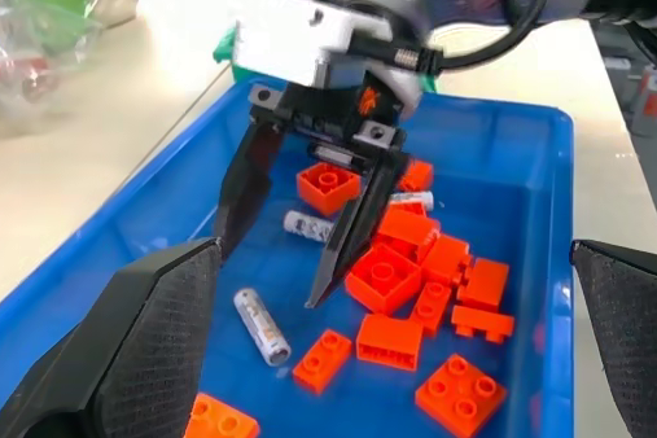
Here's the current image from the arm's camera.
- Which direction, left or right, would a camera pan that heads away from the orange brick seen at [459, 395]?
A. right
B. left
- B. left
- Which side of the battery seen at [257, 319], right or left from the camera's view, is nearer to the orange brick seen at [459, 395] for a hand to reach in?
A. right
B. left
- A. right
